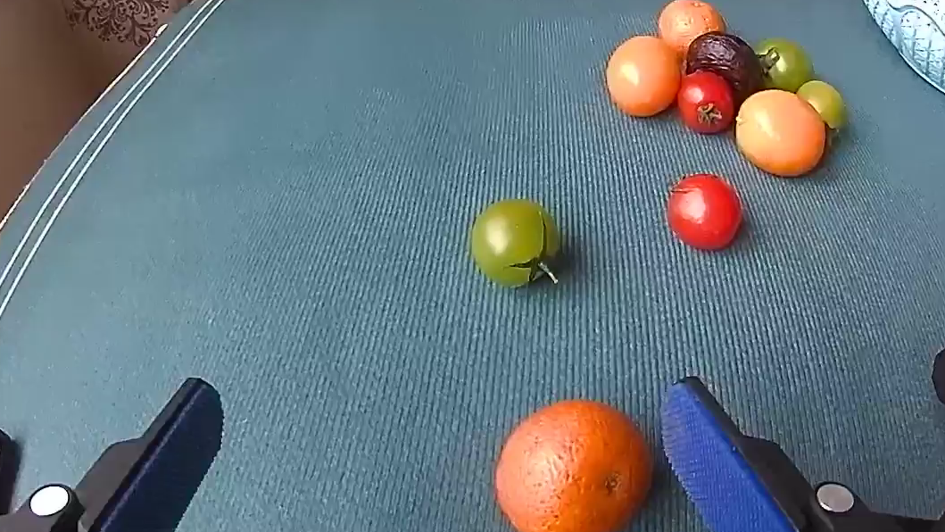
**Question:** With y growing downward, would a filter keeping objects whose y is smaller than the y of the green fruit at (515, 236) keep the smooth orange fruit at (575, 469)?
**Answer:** no

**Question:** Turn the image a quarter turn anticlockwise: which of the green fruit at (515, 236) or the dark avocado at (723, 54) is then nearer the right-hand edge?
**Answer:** the green fruit

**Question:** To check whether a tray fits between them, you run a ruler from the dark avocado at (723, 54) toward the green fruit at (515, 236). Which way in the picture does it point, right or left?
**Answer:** left

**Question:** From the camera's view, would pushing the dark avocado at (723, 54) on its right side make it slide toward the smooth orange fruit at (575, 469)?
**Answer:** yes

